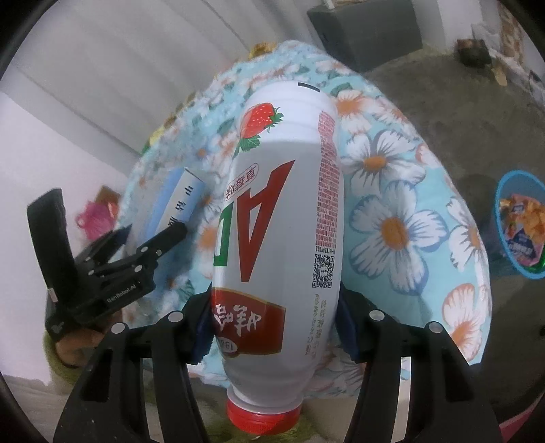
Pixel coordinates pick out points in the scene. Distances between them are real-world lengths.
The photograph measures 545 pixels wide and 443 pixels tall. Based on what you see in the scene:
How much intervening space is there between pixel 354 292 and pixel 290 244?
4.3 cm

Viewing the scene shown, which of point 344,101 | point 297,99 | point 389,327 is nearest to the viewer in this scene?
point 389,327

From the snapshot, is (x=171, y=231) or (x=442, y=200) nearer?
(x=442, y=200)

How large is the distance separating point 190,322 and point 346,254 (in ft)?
0.334

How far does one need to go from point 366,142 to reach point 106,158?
123.9 cm

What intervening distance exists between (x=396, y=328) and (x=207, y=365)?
0.492ft

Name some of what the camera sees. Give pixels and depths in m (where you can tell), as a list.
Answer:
- white strawberry-drink bottle [279, 221]: 0.082 m
- blue trash basket [501, 211]
- flowered counter [392, 218]: 0.124 m

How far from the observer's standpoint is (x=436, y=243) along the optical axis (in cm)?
10.1

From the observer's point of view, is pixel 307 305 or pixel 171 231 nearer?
pixel 307 305

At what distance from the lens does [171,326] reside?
6.7 centimetres

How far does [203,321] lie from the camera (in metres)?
0.077

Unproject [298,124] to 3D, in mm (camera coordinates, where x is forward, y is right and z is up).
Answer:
(95, 11, 50)

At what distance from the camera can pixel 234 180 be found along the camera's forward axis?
0.094 metres

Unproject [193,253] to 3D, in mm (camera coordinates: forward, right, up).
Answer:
(192, -80, -28)

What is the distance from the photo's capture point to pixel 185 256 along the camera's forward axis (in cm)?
19.6

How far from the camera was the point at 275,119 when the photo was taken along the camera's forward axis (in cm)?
9.6

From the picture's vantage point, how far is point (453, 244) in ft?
0.302

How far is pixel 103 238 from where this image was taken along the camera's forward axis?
0.575 ft
